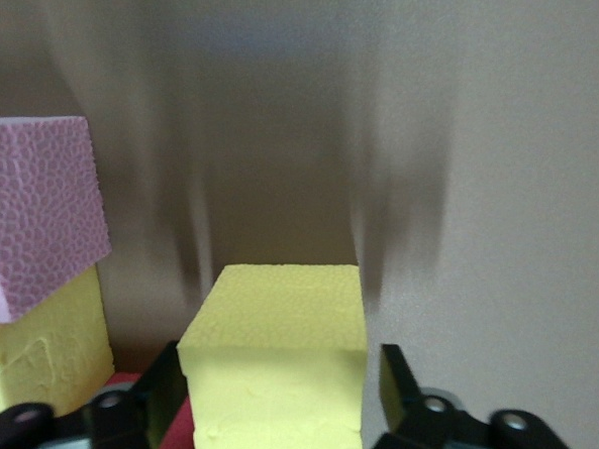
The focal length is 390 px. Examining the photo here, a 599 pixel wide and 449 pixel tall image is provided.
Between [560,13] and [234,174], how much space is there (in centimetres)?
13.2

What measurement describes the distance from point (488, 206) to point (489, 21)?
6.9 cm

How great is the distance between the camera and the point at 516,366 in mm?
179

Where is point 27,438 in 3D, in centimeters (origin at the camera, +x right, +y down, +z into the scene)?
(-6.5, 5.2, 9.6)

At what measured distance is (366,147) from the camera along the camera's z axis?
153 millimetres

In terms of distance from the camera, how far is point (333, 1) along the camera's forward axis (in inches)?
5.43

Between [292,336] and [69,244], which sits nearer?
[292,336]

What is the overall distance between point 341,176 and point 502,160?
6.3 cm

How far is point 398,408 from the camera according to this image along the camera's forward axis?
12.1 cm

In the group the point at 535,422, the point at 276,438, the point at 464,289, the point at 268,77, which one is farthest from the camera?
the point at 464,289

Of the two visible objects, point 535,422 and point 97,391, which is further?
point 97,391

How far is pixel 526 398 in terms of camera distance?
0.18 meters

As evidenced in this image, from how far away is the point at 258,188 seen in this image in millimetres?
162

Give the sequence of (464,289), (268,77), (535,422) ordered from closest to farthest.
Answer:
(535,422) < (268,77) < (464,289)

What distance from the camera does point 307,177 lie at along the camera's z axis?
15.9 centimetres

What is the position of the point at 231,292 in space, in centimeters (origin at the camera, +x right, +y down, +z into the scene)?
(-2.5, 2.5, 14.5)

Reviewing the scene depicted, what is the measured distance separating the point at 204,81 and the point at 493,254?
0.14 meters

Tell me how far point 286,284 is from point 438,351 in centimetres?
8.4

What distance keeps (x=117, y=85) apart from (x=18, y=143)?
1.75 inches

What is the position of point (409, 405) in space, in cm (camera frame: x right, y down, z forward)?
(3.3, 5.4, 11.5)

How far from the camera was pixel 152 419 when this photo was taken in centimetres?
11.9

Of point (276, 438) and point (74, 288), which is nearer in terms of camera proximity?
point (276, 438)

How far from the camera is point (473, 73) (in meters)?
0.14
